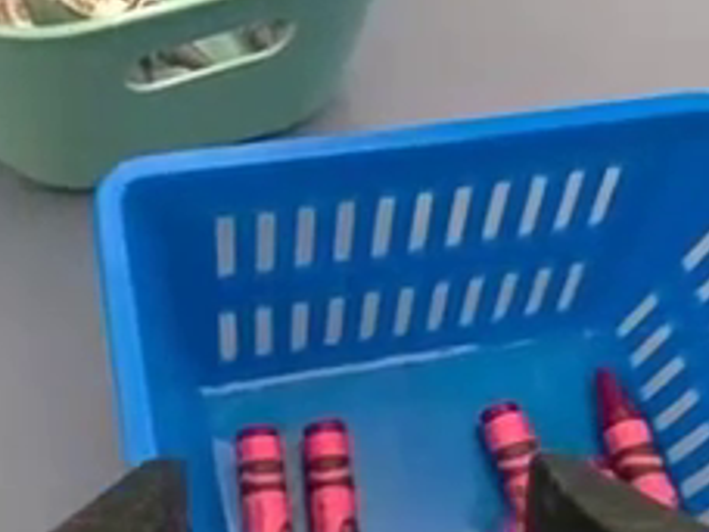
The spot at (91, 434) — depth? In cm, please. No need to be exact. About 19cm
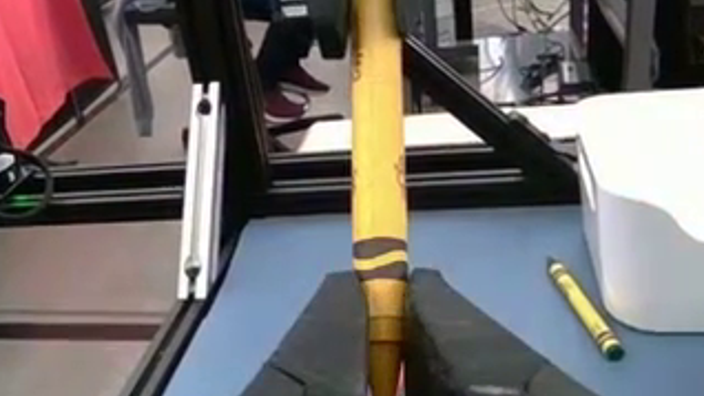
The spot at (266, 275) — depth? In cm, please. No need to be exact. About 47cm
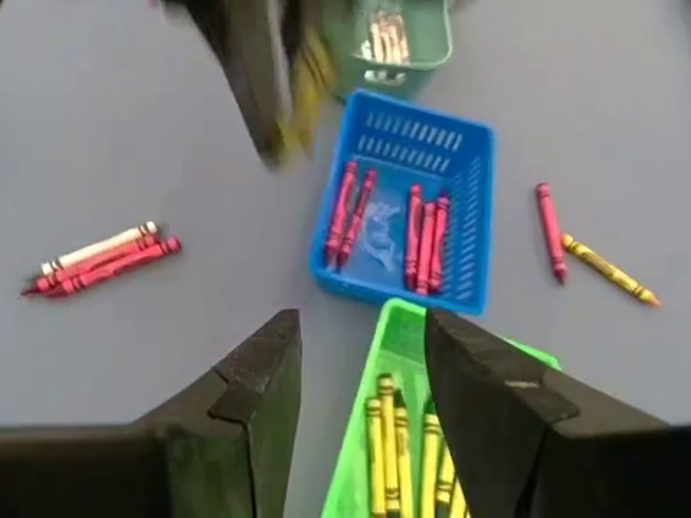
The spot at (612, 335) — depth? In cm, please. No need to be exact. About 37cm
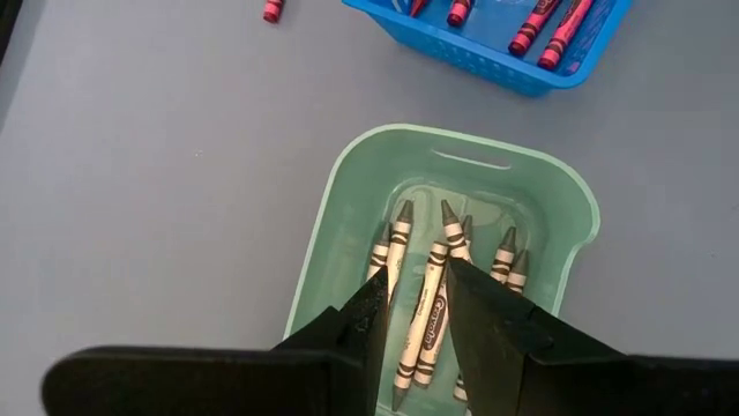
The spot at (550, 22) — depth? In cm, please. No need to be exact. About 19cm
